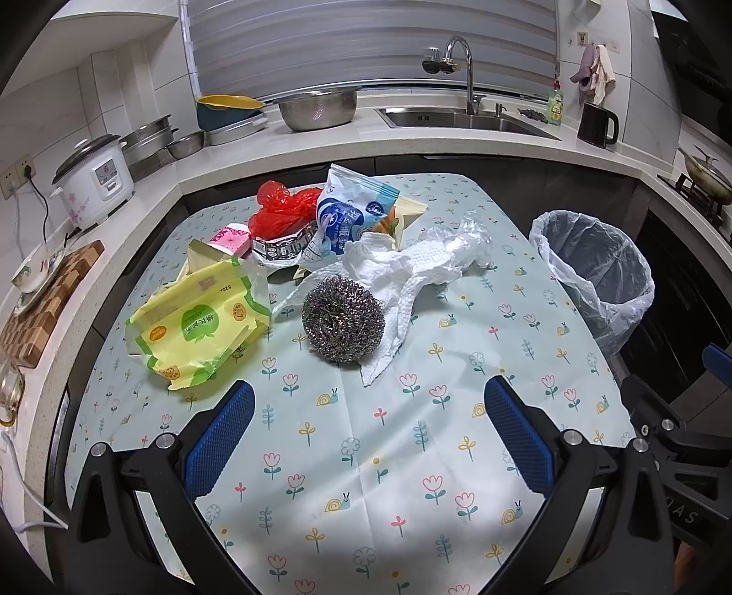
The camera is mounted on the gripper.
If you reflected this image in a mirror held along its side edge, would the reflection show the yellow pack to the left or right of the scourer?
Right.

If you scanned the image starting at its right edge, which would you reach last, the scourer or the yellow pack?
The yellow pack.

